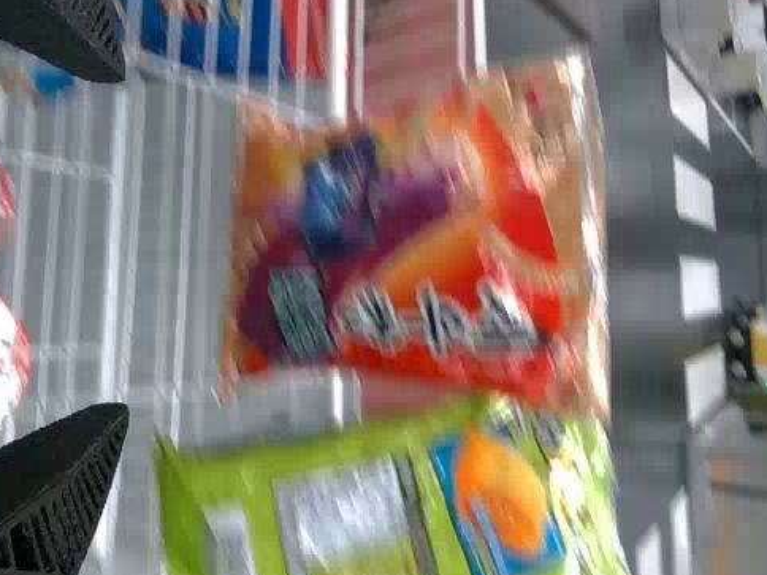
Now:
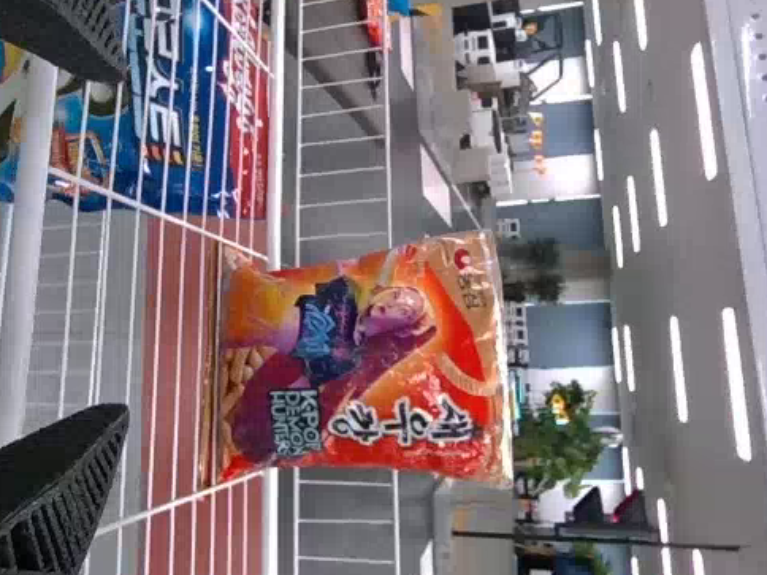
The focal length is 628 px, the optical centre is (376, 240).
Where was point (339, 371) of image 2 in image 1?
[348, 248]
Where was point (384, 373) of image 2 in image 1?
[405, 250]
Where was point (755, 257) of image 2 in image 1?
out of view
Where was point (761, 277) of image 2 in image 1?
out of view
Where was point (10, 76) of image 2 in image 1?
out of view
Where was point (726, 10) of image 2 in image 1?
out of view
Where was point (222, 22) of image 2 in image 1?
out of view
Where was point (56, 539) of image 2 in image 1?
on the gripper
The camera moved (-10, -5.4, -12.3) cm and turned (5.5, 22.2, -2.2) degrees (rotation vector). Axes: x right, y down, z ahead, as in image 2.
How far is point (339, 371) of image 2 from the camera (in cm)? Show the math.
In image 1: (348, 248)
Lens distortion: small
With the camera's turn undone = (348, 248) rotated by (-5.5, -22.2, 2.2) degrees = (84, 307)
Disparity in x = 84 - 339 = -255 px
Pixels from centre = 84 - 376 = -292 px
Depth = (focal length * move right - pixels from centre * move ahead) / disparity = (628 * (-10) - (-292) * (-12.3)) / (-255) = (-6280 - 3591.6) / (-255) = -9871.6 / (-255) = 38.7 cm
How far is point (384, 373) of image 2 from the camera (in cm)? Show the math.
In image 1: (405, 250)
Lens distortion: small
With the camera's turn undone = (405, 250) rotated by (-5.5, -22.2, 2.2) degrees = (150, 310)
Disparity in x = 150 - 384 = -234 px
Pixels from centre = 150 - 376 = -226 px
Depth = (focal length * move right - pixels from centre * move ahead) / disparity = (628 * (-10) - (-226) * (-12.3)) / (-234) = (-6280 - 2779.8) / (-234) = -9059.8 / (-234) = 38.7 cm
